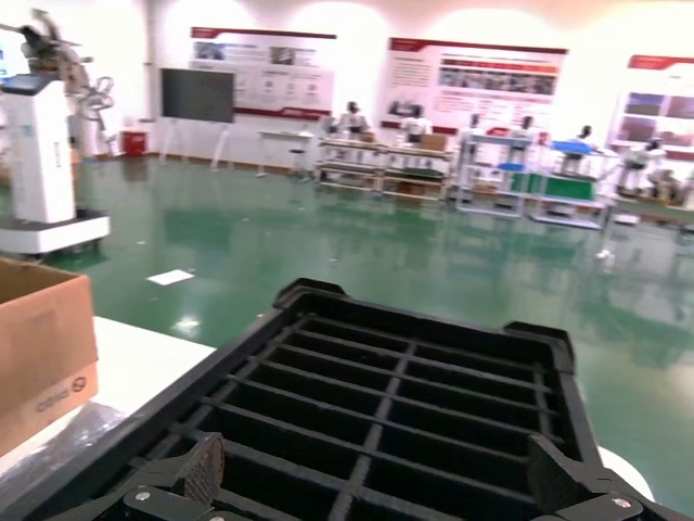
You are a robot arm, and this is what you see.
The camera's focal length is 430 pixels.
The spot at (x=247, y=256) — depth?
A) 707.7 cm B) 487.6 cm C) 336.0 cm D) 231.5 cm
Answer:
C)
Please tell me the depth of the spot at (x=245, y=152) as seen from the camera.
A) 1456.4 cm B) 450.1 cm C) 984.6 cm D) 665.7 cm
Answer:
D)
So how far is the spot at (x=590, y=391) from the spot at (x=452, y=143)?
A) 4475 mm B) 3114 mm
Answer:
A)
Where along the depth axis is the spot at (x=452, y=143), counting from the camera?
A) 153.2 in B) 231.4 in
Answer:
B)
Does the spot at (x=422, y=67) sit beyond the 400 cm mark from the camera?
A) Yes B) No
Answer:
A)
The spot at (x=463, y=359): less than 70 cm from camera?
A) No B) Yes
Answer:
B)
